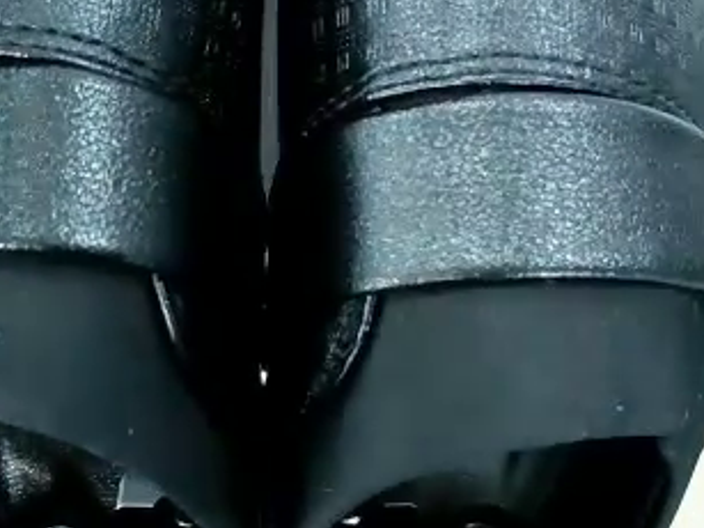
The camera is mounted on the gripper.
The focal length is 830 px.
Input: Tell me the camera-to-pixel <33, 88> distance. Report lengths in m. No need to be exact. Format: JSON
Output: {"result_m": 0.10}
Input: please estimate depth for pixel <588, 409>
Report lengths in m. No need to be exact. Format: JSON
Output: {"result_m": 0.10}
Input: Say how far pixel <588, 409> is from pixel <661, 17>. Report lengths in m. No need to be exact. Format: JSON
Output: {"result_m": 0.06}
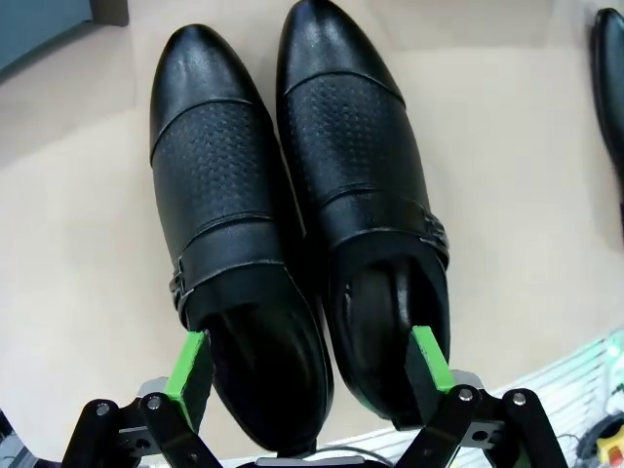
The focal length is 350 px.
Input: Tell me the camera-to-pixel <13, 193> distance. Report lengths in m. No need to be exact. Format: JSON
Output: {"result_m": 0.22}
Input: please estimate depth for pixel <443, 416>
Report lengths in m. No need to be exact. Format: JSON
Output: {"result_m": 0.09}
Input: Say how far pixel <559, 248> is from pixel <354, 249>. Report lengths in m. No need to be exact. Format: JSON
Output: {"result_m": 0.24}
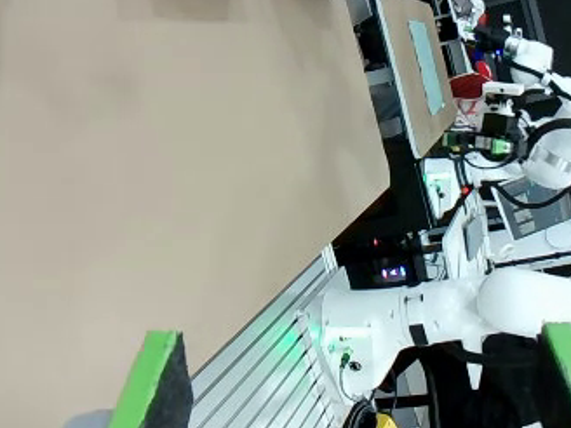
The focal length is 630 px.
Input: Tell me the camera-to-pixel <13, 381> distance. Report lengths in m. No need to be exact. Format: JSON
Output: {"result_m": 0.35}
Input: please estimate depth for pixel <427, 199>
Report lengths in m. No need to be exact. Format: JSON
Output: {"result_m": 2.08}
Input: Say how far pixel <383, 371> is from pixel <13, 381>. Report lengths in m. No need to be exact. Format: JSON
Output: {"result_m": 0.88}
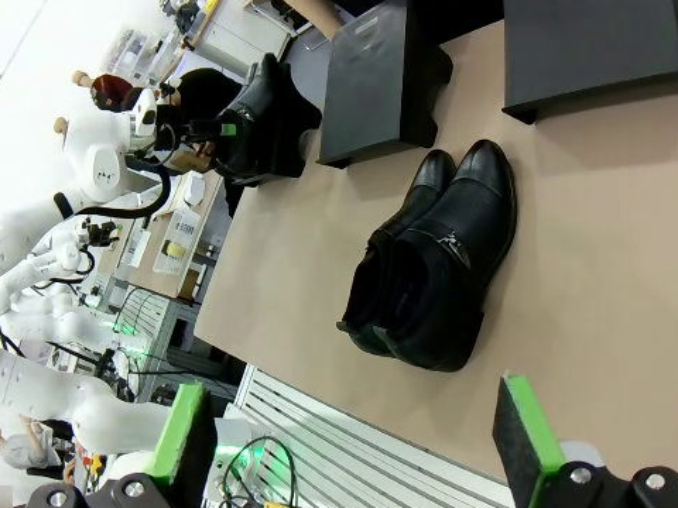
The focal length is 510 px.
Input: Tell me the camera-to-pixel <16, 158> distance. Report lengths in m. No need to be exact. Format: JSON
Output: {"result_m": 4.23}
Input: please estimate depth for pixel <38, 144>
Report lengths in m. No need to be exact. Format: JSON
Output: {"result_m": 4.36}
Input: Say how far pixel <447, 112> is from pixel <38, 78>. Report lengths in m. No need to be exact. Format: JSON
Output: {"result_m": 4.98}
